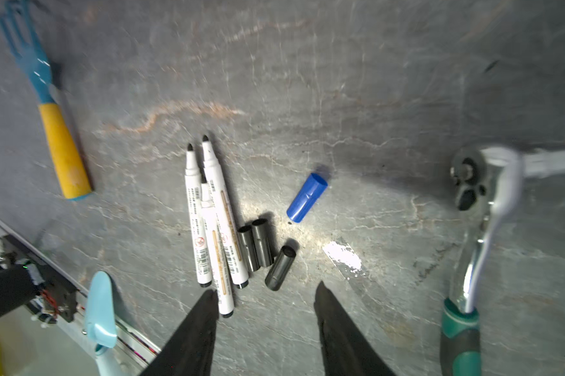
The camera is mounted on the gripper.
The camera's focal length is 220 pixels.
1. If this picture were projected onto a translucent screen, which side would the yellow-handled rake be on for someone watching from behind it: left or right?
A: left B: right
B: right
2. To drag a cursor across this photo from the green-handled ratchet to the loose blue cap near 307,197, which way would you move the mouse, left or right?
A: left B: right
A: left
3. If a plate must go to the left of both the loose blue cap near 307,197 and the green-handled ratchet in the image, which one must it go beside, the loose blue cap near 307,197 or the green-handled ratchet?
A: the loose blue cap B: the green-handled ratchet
A: the loose blue cap
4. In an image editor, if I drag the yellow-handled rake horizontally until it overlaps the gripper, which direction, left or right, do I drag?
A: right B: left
A: right
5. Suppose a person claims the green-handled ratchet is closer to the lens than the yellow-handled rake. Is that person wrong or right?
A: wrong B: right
B: right
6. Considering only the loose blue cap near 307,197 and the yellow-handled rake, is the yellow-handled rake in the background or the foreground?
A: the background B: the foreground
A: the background
